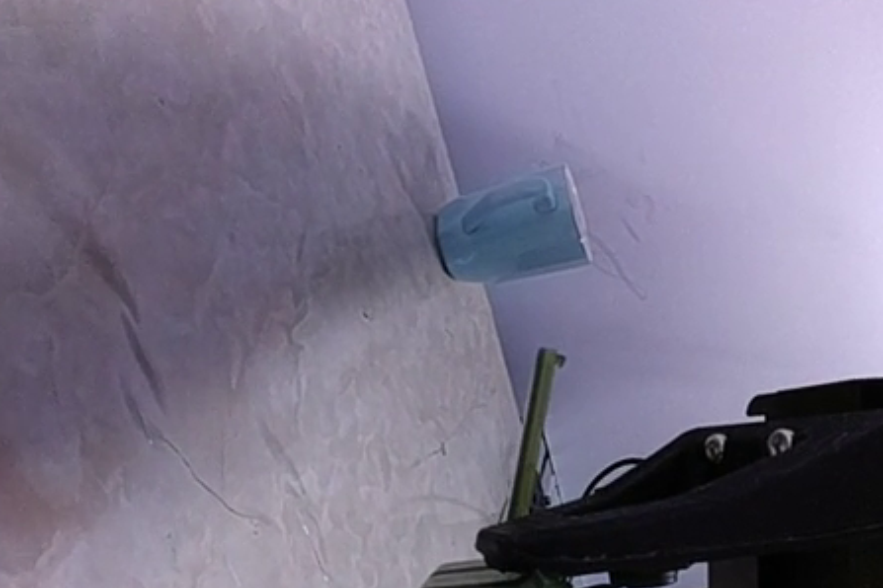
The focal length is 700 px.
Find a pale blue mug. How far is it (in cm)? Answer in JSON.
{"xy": [518, 229], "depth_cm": 51.4}
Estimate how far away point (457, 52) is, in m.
0.69
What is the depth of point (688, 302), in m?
0.72
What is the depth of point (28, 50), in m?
0.17
